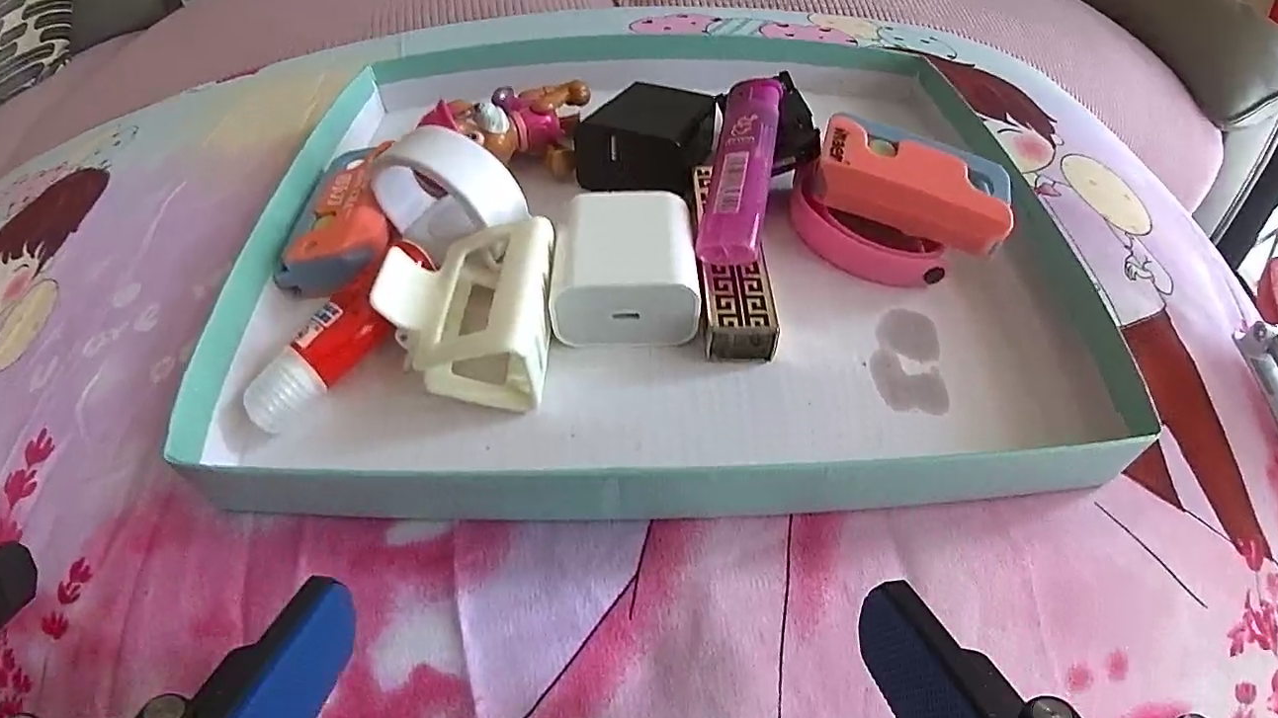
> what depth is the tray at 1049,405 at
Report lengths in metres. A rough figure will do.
0.16 metres
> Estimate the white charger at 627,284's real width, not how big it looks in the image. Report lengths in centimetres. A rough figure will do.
4 centimetres
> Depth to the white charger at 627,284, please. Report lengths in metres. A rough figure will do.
0.16 metres
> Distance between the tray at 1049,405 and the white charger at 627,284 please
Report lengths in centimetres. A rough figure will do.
14 centimetres
